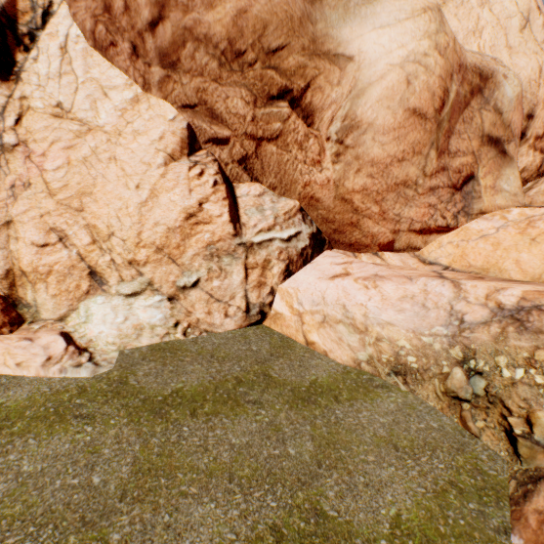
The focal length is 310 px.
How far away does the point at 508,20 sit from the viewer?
12935 millimetres

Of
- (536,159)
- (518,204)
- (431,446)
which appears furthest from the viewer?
(536,159)

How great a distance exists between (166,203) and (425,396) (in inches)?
318

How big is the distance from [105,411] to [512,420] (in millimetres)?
7256

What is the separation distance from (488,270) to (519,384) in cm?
448

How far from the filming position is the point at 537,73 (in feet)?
41.3

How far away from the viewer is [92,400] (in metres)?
5.66

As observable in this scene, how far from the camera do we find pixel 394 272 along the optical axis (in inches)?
357

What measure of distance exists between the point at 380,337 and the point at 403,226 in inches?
190

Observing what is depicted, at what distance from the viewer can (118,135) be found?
31.5 feet

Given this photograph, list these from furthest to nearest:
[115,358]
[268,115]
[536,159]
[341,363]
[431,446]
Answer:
[536,159], [268,115], [341,363], [115,358], [431,446]

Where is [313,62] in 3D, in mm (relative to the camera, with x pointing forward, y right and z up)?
(9329, 1230, 6105)

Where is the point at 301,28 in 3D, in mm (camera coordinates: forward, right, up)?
(9056, 831, 6836)

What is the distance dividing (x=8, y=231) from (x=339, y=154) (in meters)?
9.22

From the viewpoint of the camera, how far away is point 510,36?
1303cm

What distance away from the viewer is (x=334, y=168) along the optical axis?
9689 mm

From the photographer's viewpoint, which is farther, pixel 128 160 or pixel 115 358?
pixel 128 160

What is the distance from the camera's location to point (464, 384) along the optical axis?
20.2ft

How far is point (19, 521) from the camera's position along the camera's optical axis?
12.5 ft

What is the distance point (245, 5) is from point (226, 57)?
53.7 inches

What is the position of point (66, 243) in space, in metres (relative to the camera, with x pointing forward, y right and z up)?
(8.18, -5.30, 0.72)

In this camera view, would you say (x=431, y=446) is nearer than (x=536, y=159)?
Yes

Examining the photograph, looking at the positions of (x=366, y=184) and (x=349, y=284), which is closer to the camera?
(x=349, y=284)
